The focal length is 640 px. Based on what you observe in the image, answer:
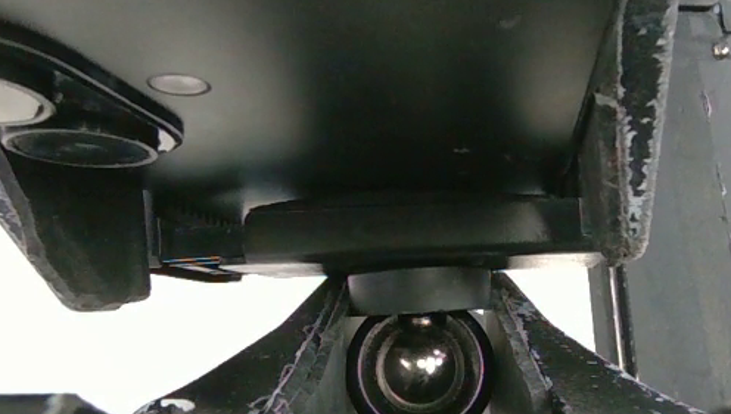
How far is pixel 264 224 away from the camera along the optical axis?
0.386 feet

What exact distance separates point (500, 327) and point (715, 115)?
0.316 m

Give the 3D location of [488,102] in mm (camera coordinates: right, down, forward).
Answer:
(15, -13, 78)

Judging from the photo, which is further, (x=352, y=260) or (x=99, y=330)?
(x=99, y=330)

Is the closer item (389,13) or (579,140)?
(389,13)

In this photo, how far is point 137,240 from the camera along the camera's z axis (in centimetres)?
11.9

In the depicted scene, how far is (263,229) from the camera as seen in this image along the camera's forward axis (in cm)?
11.7

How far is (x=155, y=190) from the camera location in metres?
0.118

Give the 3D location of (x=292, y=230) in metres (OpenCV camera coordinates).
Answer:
(-0.013, 0.004, 0.116)

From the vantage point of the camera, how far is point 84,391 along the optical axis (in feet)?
1.043

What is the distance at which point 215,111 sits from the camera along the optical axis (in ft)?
0.272

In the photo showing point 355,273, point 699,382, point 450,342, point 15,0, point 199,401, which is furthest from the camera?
point 699,382

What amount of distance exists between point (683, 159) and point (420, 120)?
0.312 m

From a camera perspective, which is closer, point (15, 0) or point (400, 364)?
point (15, 0)

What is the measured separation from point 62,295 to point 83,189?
0.055ft

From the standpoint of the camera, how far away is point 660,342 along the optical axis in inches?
12.18

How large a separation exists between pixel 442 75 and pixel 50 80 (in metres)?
0.041

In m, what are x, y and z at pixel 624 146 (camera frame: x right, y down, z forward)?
(0.032, -0.008, 0.077)

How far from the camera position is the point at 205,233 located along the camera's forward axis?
12.9cm

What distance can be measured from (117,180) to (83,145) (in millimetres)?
29

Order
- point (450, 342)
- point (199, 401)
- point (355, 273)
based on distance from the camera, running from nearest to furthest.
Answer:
point (199, 401) → point (450, 342) → point (355, 273)

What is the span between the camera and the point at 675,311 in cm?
31.5

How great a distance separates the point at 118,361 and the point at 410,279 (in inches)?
9.72
